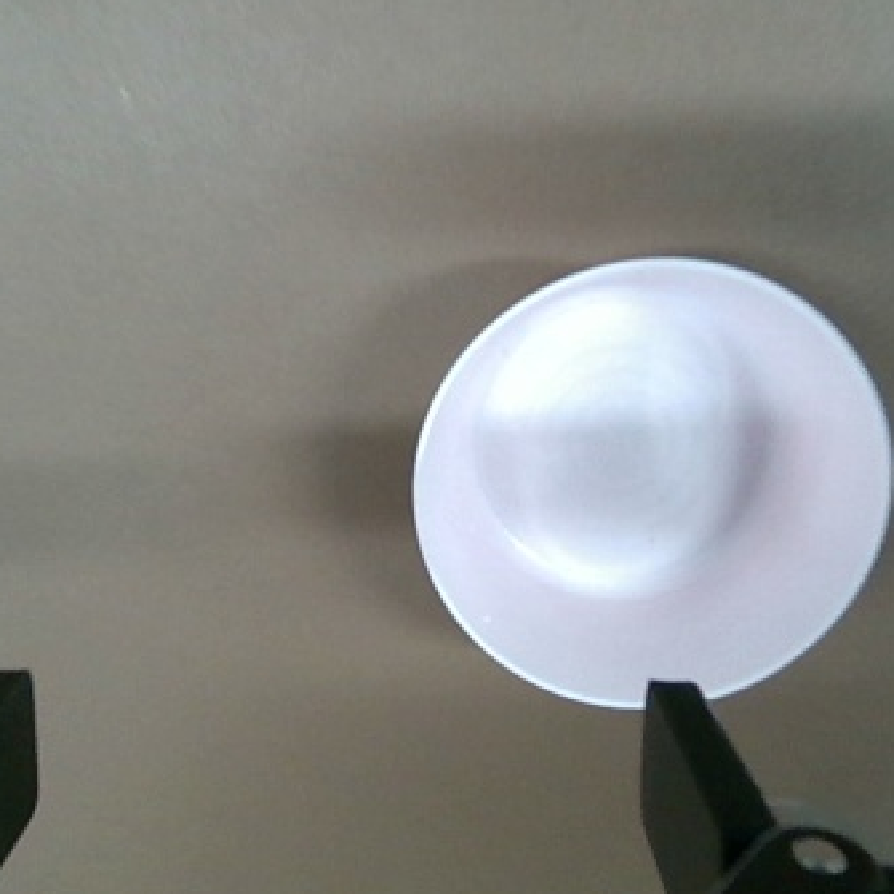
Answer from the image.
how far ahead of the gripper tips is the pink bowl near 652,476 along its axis 5.4 in.
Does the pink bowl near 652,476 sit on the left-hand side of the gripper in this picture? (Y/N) N.
